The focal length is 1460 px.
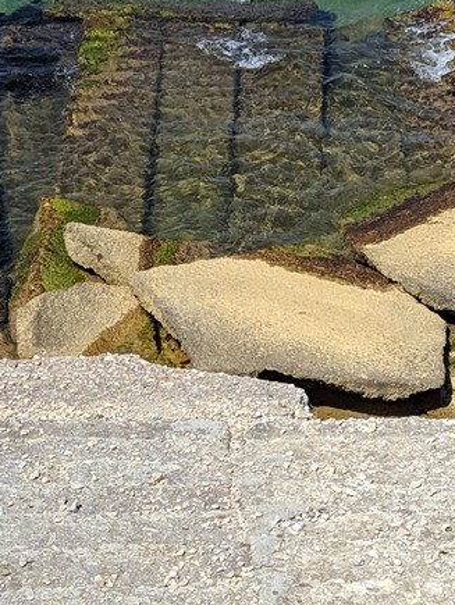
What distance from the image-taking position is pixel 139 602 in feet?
20.3

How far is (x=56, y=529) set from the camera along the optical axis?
6722 millimetres

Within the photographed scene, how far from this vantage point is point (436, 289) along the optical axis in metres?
9.16

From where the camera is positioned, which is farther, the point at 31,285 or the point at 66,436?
the point at 31,285

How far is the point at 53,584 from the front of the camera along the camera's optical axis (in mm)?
6321

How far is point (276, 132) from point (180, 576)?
6500mm

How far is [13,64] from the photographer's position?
13.5m

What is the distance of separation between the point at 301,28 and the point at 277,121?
1.72 m

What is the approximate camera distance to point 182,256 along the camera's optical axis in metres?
10.1

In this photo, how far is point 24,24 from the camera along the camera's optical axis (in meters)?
14.1

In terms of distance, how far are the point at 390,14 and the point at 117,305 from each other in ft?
20.0

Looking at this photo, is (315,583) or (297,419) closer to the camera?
(315,583)

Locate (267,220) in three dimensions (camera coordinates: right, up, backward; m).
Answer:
(0.31, 0.63, -11.24)

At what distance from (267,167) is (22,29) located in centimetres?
351

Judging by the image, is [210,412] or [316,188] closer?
[210,412]

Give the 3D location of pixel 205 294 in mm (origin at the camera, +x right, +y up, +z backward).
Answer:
(-139, 52, -9155)

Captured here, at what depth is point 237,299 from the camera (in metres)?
9.09

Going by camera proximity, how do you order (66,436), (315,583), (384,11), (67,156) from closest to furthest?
(315,583), (66,436), (67,156), (384,11)

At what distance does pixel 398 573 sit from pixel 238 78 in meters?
7.32

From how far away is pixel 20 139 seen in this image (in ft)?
40.7

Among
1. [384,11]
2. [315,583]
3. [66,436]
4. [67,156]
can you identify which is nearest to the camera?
[315,583]

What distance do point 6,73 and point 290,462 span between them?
7.12 m

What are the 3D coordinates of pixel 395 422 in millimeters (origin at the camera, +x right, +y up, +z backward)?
(901, -640, -7772)
